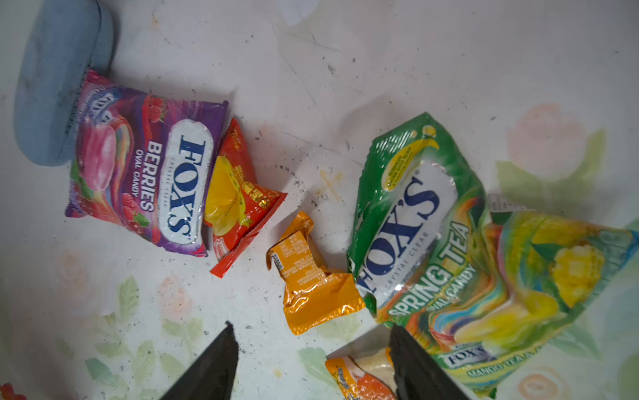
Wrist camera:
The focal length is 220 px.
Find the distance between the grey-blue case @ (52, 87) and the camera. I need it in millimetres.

It's about 198 millimeters away.

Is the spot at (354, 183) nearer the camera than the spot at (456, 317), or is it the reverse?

Closer: the spot at (456, 317)

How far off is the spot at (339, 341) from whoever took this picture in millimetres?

195 millimeters or so.

